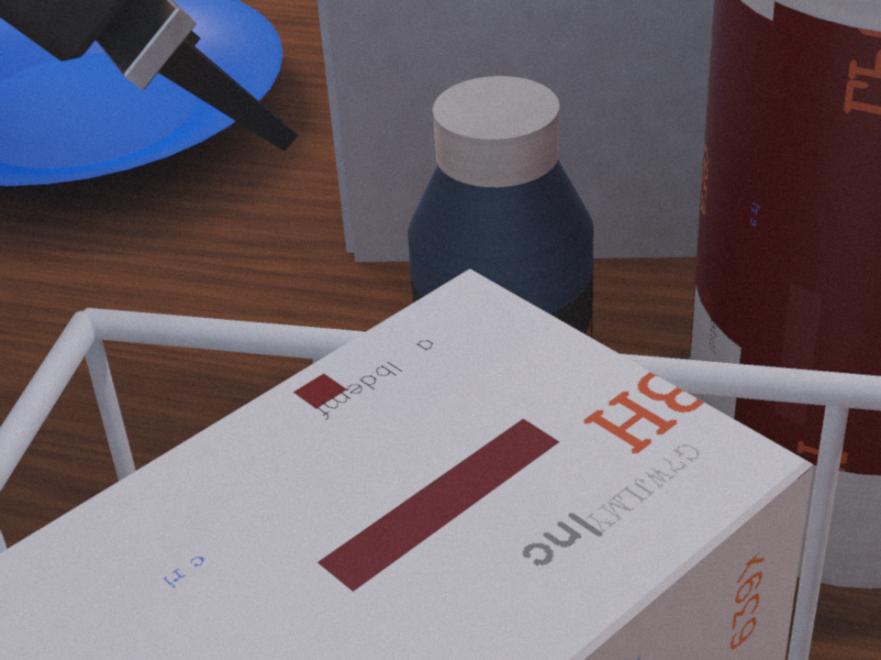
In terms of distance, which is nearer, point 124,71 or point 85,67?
point 124,71

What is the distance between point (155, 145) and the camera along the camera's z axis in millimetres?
548

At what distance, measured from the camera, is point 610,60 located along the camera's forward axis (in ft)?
1.442

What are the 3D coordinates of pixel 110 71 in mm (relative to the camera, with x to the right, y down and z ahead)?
(-139, -109, 603)

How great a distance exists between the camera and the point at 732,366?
24.9 centimetres

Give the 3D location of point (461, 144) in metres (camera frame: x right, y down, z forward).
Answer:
(0.005, -0.043, 0.332)

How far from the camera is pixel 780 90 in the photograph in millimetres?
296

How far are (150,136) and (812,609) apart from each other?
14.19 inches

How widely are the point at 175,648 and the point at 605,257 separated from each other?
33.4 centimetres

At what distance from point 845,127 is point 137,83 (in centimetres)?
15.3

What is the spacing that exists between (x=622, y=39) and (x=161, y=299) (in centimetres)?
17.4

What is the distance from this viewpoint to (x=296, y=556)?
179 mm

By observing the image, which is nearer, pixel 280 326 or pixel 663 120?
pixel 280 326

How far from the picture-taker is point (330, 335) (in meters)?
0.262

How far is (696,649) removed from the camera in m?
0.187

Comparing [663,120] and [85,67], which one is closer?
[663,120]

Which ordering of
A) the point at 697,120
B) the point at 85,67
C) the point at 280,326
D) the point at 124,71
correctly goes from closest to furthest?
the point at 280,326 < the point at 124,71 < the point at 697,120 < the point at 85,67

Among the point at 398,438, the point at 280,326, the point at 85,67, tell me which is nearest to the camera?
the point at 398,438

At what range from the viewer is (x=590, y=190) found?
469 mm

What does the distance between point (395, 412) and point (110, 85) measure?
0.430 metres

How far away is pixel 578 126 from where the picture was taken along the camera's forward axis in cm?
45.5

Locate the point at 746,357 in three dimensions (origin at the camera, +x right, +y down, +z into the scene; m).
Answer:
(0.073, 0.007, 0.343)
